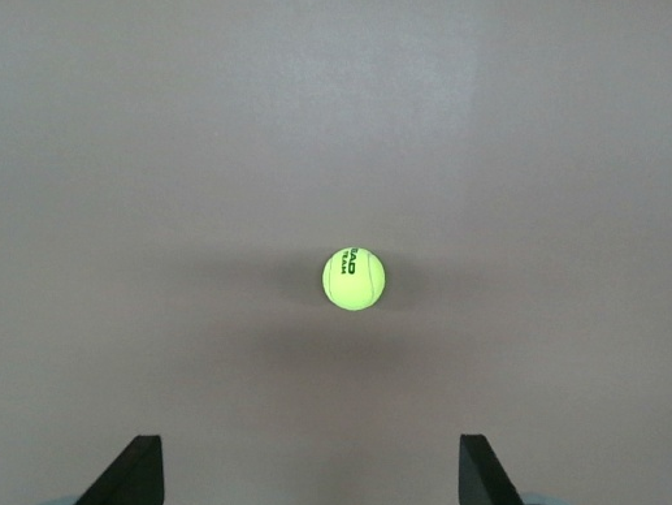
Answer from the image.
- the ball seen at (354, 279) camera distance: 497 millimetres
- the point at (534, 251) camera range: 553 millimetres
- the point at (359, 60) distance to camera: 524 millimetres
- line length the ball seen at (354, 279) to the point at (534, 251): 212 millimetres
- camera-to-point at (361, 461) distance: 610 millimetres
- the point at (9, 194) to the point at (216, 204) straight line: 234 millimetres
- the point at (402, 320) depth: 574 millimetres
- the point at (216, 204) camera distance: 559 millimetres
